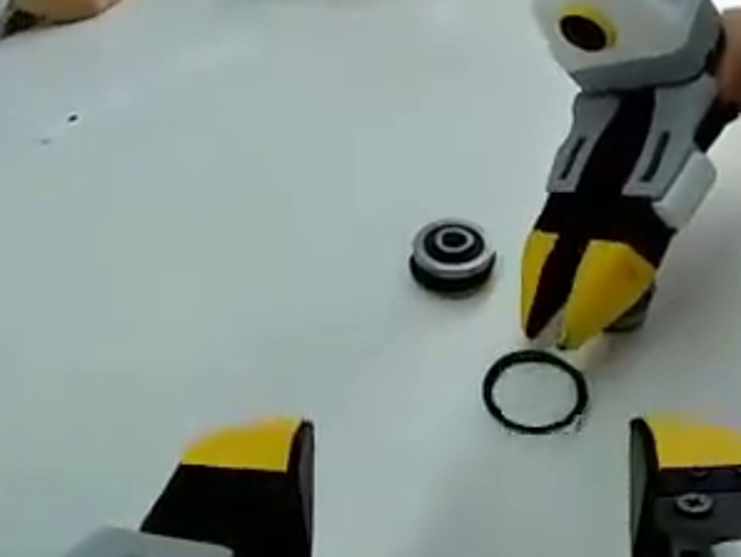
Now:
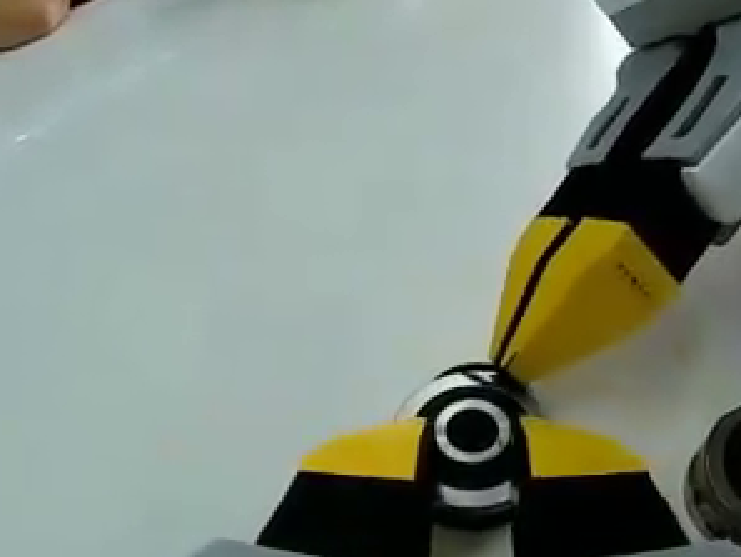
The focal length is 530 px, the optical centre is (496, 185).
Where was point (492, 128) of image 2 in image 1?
[492, 110]
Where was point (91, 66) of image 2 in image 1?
[177, 41]
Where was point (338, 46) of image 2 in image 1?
[385, 44]
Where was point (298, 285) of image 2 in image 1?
[364, 190]
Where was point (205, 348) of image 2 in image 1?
[307, 219]
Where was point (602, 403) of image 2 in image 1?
hidden
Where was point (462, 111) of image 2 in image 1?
[474, 98]
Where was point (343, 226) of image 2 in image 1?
[392, 160]
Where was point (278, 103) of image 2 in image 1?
[343, 83]
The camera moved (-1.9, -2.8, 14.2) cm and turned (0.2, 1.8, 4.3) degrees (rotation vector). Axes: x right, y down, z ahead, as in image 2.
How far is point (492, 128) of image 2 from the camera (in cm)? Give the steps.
In image 1: (492, 110)
Lens distortion: small
With the camera's turn undone = (492, 110) rotated by (-0.2, -1.8, -4.3) degrees = (470, 113)
Parallax in x = 470 - 492 = -22 px
Pixels from centre = 470 - 496 = -26 px
Depth = (focal length * move right - pixels from centre * move ahead) / parallax = (530 * (-1.9) - (-26) * 14.2) / (-22) = (-1007 - (-369.2)) / (-22) = -637.8 / (-22) = 29.0 cm
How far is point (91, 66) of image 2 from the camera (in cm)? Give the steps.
In image 1: (177, 41)
Lens distortion: too large to triangulate
Estimated depth: about 43.3 cm
